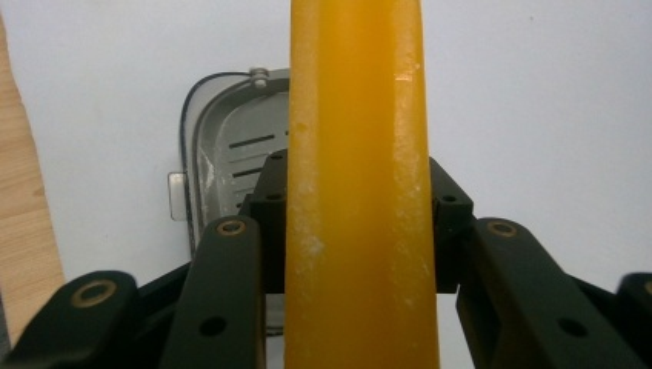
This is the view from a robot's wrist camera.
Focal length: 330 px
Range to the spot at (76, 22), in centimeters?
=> Estimated at 21 cm.
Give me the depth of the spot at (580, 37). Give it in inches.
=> 10 in or so.
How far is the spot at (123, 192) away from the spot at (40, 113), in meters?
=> My estimate is 0.07 m.
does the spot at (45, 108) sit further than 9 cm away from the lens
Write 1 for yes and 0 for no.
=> 1
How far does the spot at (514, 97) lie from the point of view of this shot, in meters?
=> 0.24 m, roughly.
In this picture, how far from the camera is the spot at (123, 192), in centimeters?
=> The spot at (123, 192) sits about 19 cm away.
